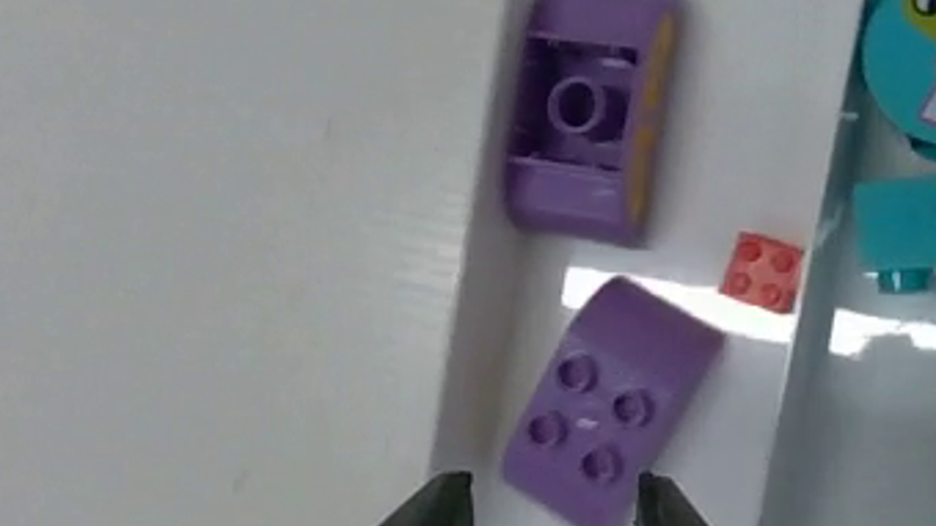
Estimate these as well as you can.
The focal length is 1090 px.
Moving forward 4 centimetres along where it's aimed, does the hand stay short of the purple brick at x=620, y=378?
yep
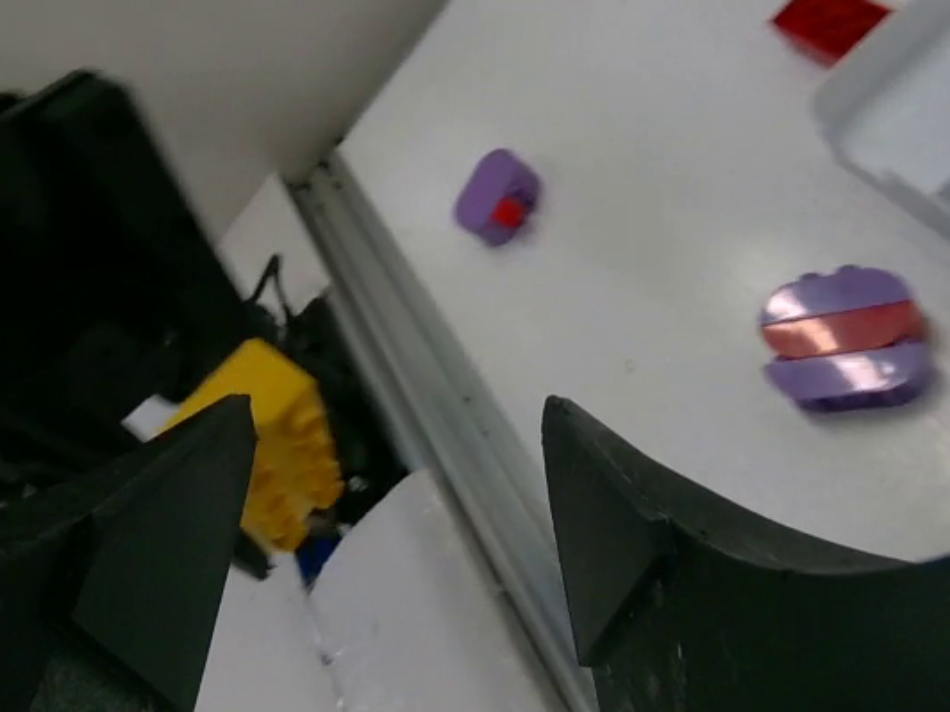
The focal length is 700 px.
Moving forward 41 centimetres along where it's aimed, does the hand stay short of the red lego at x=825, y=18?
nope
